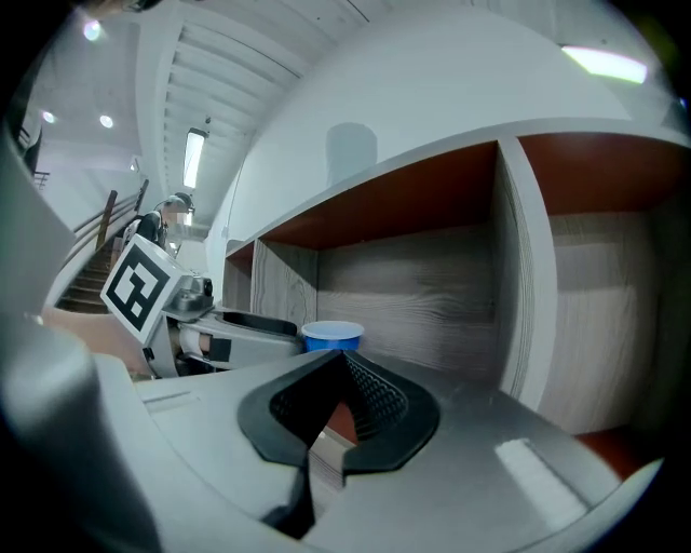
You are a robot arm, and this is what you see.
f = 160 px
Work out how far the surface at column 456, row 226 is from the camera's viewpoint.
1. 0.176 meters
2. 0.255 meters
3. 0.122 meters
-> 1
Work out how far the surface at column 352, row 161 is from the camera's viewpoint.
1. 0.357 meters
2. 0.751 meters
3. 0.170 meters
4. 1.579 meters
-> 3
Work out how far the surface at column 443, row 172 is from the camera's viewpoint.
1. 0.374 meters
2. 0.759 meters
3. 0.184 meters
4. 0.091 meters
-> 4
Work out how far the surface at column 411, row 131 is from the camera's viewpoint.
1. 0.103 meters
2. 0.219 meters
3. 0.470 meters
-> 2
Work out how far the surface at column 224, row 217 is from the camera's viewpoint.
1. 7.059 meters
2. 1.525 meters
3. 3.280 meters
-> 2
